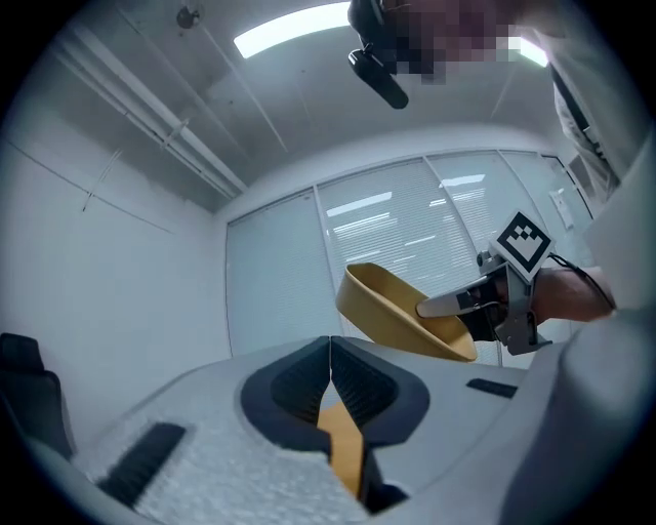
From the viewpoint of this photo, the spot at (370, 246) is 112.4 centimeters away.
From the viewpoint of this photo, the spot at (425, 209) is 108.1 centimeters away.
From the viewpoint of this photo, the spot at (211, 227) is 156.9 centimeters away.
